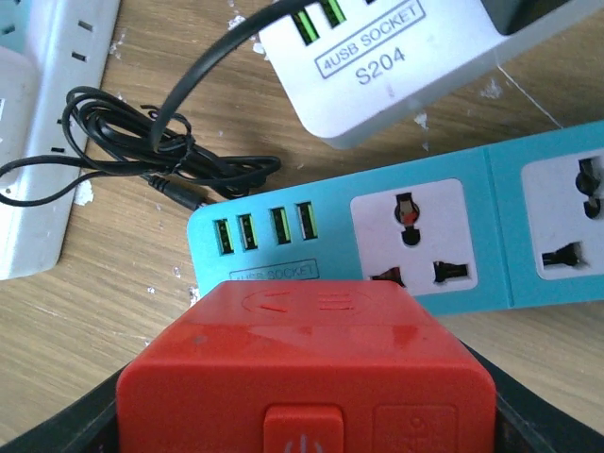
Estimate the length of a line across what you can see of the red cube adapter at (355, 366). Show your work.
True size ≈ 5.5 cm
Edge pixels: (127, 366), (480, 366)
Apparent size = 480 - 127 = 353 px
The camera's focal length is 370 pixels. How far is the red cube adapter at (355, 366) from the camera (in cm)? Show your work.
Depth = focal length × true size / apparent size = 370 × 5.5 / 353 = 5.8 cm
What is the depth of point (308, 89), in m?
0.117
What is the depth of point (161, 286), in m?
0.178
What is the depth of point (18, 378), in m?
0.212
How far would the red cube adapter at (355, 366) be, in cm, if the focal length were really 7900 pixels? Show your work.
Depth = focal length × true size / apparent size = 7900 × 5.5 / 353 = 123.1 cm
